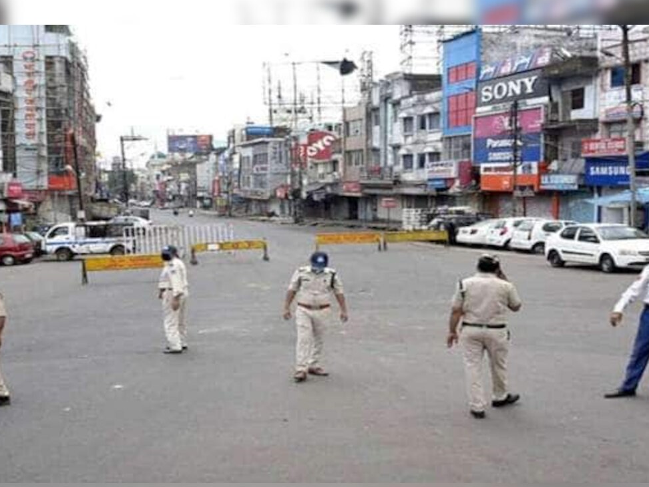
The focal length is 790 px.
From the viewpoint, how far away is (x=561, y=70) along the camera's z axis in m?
41.1

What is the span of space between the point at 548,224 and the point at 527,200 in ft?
45.5

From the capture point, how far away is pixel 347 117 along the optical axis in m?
73.1

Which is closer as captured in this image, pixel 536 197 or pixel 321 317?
pixel 321 317

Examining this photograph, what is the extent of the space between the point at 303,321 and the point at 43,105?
50.3 meters

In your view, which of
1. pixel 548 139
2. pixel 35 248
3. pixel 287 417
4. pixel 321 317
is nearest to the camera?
pixel 287 417

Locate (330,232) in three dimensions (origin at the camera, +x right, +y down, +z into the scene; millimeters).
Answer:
(466, -820, 57019)

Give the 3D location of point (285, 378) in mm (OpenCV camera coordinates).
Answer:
(-454, 1571, 9140)

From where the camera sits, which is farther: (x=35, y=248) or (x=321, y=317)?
(x=35, y=248)

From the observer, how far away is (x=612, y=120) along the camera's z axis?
38322mm

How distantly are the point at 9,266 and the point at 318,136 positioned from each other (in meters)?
49.1

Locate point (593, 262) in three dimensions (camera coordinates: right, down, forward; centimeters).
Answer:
(815, 57, 2365)

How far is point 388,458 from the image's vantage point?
5.93 m

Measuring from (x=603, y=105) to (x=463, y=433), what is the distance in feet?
117

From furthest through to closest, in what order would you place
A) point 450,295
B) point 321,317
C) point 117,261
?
point 117,261 → point 450,295 → point 321,317

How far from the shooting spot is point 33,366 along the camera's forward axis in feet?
34.5

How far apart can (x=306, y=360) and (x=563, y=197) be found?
35.1 meters

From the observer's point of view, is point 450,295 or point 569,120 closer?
point 450,295

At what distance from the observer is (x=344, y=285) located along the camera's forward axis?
20091mm

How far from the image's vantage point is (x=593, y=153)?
37543 millimetres

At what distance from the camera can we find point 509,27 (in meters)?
3.12

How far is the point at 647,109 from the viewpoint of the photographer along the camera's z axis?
35.9 meters

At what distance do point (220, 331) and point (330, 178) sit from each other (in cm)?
6488
